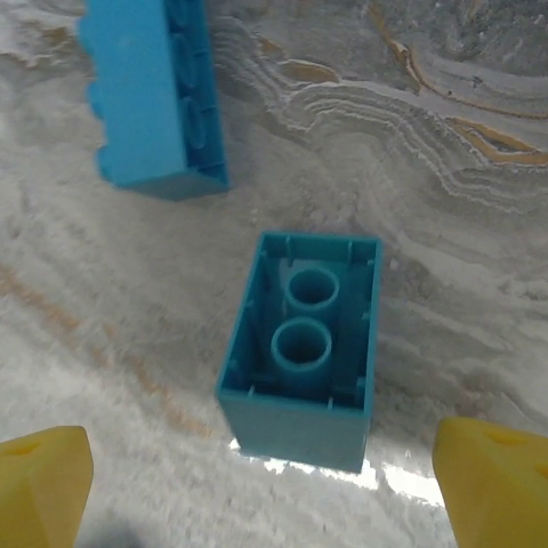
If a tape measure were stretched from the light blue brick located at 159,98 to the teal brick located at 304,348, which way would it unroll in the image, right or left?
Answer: Right
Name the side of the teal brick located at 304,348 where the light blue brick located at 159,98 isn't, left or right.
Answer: Right
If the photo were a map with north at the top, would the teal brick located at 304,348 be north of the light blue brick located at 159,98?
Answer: No
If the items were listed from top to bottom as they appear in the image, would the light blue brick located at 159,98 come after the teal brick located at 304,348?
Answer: No
